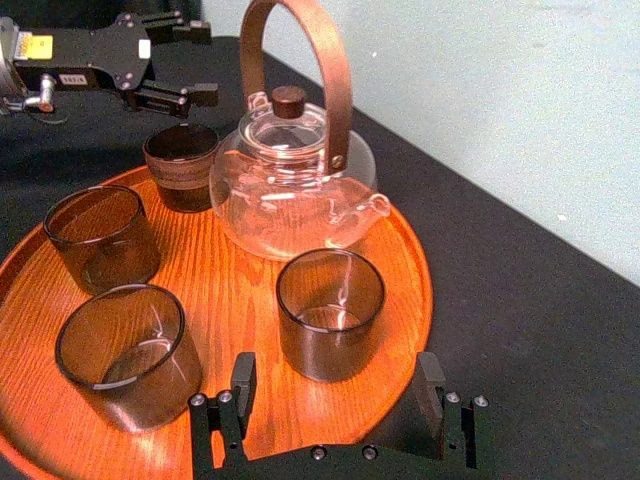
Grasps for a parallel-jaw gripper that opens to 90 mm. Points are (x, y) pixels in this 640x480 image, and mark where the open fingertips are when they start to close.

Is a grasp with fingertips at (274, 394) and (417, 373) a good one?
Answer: No

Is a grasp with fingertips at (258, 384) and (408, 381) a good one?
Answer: No

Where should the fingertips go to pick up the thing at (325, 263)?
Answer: [[262, 311], [395, 320]]

